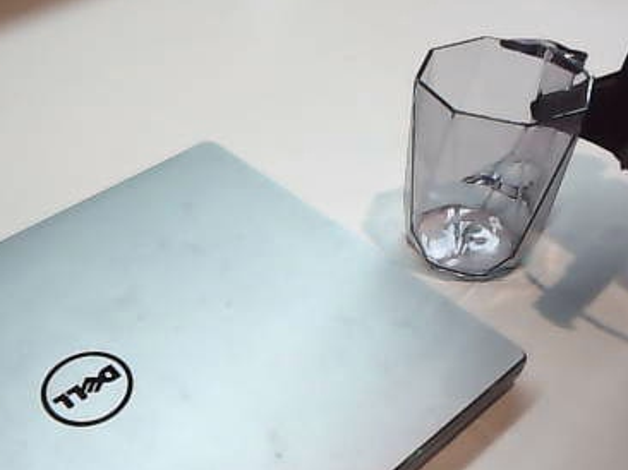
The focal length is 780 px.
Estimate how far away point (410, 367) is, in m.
0.344
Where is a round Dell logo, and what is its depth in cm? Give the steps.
Pixel: (86, 388)
Endpoints: (42, 389), (131, 389)
Size in pixels = 131 − 42 = 89 px
Actual size ≈ 3.9 cm
Distance from the camera = focal length × actual size / size in pixels = 780 × 3.9 / 89 = 34.2 cm
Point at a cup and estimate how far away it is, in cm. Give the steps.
Pixel: (498, 102)
Endpoints: (485, 278), (506, 40)
Size in pixels = √((506 − 485)² + (278 − 40)²) = 239 px
Actual size ≈ 12.2 cm
Distance from the camera = focal length × actual size / size in pixels = 780 × 12.2 / 239 = 39.8 cm
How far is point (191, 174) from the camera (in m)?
0.453
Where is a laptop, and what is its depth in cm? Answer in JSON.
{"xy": [186, 350], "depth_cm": 35.4}
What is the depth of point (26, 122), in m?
0.540
